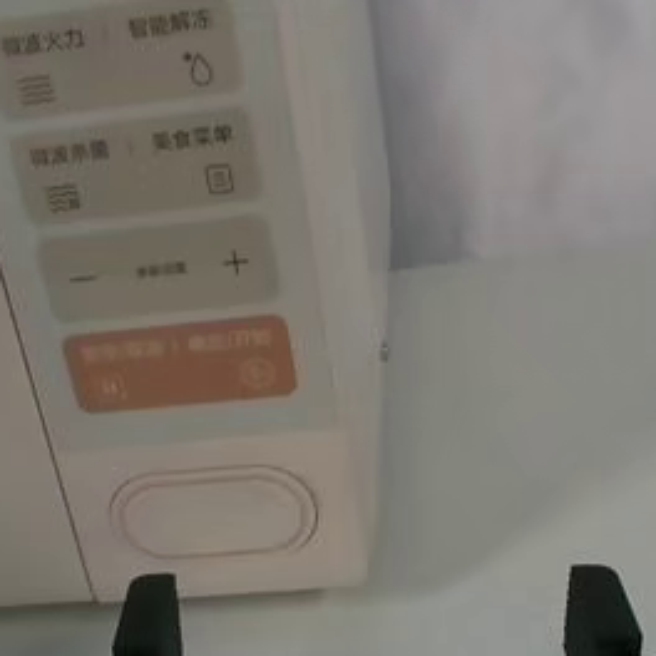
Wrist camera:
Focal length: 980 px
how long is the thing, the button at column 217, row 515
5.4cm
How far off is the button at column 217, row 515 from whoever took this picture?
26.6cm
